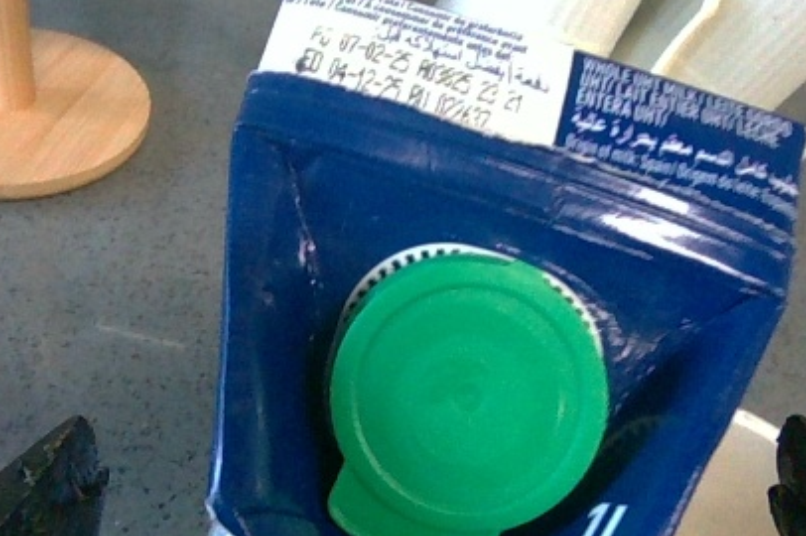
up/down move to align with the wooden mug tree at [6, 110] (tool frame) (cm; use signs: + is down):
5.3
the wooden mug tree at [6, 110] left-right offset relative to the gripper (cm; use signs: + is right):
-17.0
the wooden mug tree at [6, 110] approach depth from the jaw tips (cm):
27.6
